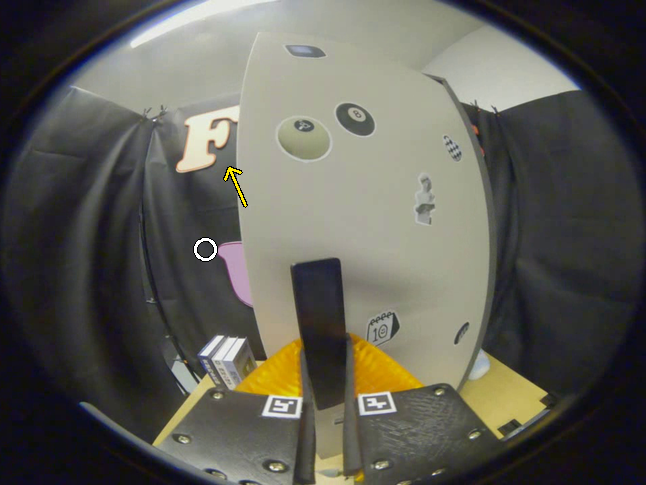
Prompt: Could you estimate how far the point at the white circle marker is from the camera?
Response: ~78 cm.

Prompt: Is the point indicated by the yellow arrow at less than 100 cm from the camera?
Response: Yep.

